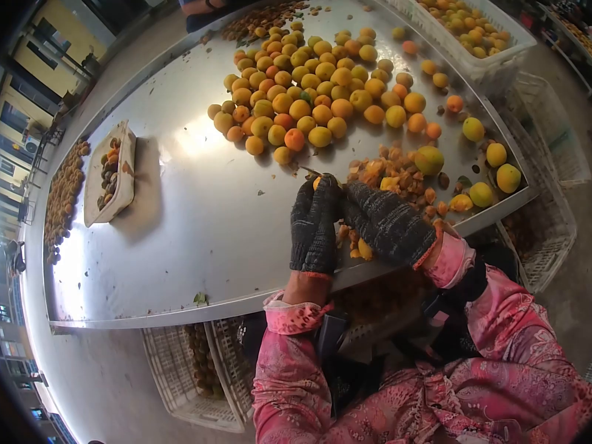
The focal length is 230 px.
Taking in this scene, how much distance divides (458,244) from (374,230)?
111 millimetres

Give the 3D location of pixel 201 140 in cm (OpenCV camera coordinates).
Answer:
(-269.2, -223.6, 572.5)

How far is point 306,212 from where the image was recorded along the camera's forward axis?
0.285 meters

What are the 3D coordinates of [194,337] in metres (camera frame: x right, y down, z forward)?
(-0.421, 0.473, 0.775)

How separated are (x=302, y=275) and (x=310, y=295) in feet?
0.092

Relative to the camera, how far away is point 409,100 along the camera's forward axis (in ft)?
1.186

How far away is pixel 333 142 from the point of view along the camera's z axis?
44.0 centimetres

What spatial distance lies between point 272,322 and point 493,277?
288mm

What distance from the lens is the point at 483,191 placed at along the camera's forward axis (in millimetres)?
292

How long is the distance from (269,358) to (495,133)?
569mm

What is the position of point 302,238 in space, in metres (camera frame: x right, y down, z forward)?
(0.007, 0.020, 0.267)

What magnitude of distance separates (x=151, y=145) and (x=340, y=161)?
1.846 ft

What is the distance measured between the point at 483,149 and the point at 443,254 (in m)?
0.308

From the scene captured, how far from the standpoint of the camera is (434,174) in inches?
13.61

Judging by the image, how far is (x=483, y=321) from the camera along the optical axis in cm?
20.0

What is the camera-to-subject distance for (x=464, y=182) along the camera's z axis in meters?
0.333

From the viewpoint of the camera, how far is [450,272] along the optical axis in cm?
21.3

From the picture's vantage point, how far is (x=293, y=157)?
424 mm
